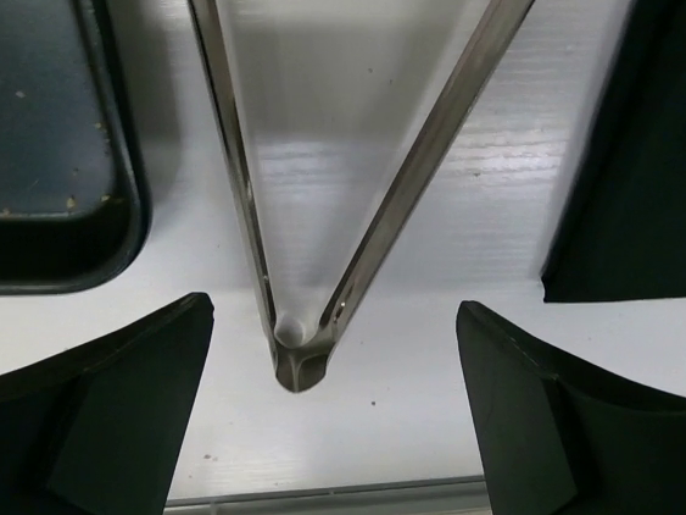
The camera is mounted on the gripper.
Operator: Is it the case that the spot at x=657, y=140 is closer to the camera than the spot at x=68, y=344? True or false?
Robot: true
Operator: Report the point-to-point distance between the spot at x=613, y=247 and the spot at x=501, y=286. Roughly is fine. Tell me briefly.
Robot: Around 5 cm, point to point.
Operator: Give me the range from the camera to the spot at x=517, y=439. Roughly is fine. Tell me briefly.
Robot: Maybe 10 cm.
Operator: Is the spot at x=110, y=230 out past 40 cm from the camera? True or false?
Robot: false
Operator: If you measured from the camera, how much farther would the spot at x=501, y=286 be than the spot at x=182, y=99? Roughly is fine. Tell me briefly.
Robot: Roughly 6 cm.
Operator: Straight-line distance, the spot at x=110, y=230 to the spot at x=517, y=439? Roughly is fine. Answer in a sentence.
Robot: I'd say 14 cm.
